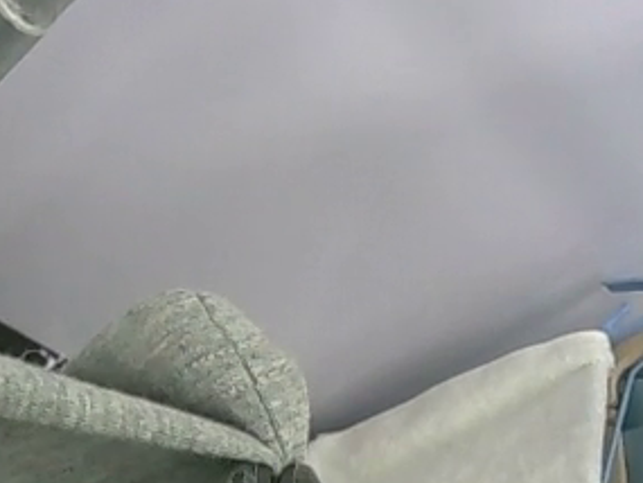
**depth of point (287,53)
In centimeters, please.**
51.2 centimeters.

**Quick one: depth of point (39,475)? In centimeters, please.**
14.1 centimeters.

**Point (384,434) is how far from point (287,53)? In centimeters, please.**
28.2 centimeters.

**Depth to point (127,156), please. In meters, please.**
0.568 meters.

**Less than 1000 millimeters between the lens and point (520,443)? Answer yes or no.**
Yes.

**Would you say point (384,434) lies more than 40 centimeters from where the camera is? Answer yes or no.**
Yes.

